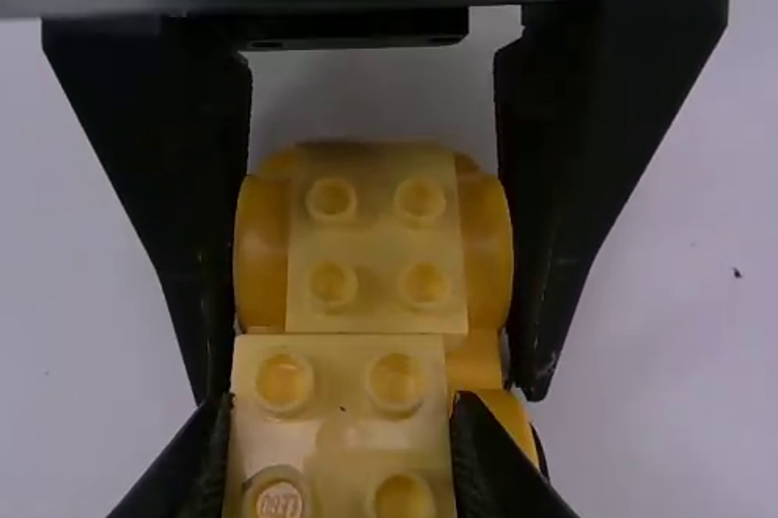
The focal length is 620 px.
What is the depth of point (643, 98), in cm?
9.3
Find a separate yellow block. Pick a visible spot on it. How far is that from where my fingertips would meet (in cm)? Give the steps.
Where the fingertips would meet: at (344, 432), depth: about 9.5 cm
Separate yellow block: at (329, 386), depth: about 9.1 cm
Ahead = object depth - fingertip depth = 9.1 - 9.5 = -0.4 cm
Right of the fingertips: about -0.2 cm
Down from the fingertips: about -0.8 cm
Total distance = sqrt(ahead^2 + right^2 + down^2) = sqrt((-0.4)^2 + (-0.2)^2 + (-0.8)^2) = 0.9 cm
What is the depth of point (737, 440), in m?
0.133
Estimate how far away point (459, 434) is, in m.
0.084
